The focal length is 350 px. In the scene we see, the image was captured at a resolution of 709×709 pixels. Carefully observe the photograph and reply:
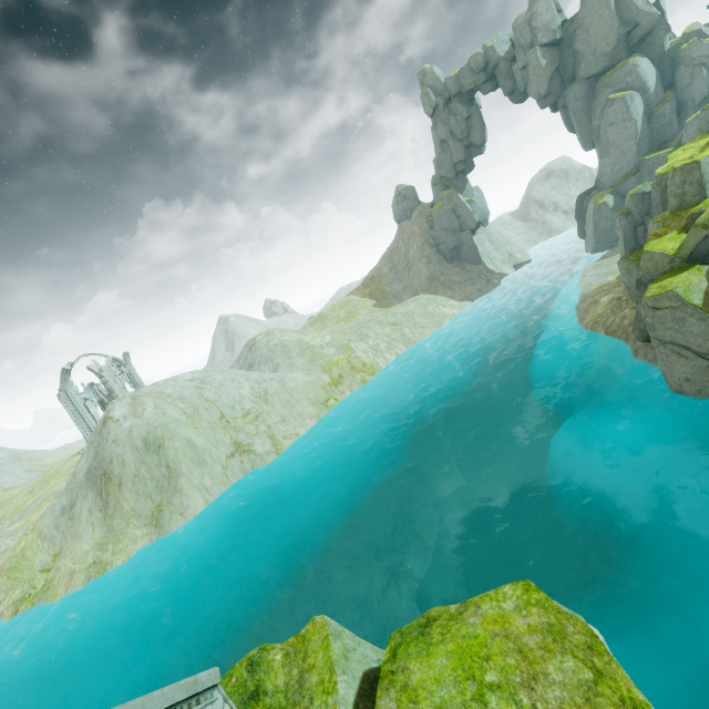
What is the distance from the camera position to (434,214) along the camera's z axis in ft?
165

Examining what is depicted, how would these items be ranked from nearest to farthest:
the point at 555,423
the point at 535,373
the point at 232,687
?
the point at 232,687
the point at 555,423
the point at 535,373

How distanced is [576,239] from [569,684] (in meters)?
76.7

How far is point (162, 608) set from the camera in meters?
19.2

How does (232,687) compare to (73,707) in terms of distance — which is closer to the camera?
(232,687)

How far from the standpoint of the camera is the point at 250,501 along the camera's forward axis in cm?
2547

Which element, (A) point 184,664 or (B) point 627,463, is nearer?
(B) point 627,463

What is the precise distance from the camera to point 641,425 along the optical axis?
14.5 metres

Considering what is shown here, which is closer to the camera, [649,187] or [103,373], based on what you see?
[649,187]

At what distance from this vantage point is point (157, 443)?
2438 cm

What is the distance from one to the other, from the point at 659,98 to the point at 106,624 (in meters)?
63.1

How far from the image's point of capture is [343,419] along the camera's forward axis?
29984mm

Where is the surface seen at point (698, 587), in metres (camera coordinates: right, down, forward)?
(10.15, 6.88, 10.46)

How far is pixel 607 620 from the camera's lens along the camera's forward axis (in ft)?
37.1

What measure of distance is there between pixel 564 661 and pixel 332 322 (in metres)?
47.8

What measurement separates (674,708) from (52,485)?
51.1m

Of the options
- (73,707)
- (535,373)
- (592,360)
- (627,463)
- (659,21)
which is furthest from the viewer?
(659,21)

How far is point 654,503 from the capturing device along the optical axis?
13.0 meters

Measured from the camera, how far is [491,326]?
40812 millimetres

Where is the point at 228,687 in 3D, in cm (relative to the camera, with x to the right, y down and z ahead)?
(-193, 510, 543)

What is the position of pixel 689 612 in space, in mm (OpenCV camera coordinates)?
(9475, 7283, 10023)

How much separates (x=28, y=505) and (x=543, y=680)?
49.6 metres

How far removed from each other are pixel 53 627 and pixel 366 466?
785 inches
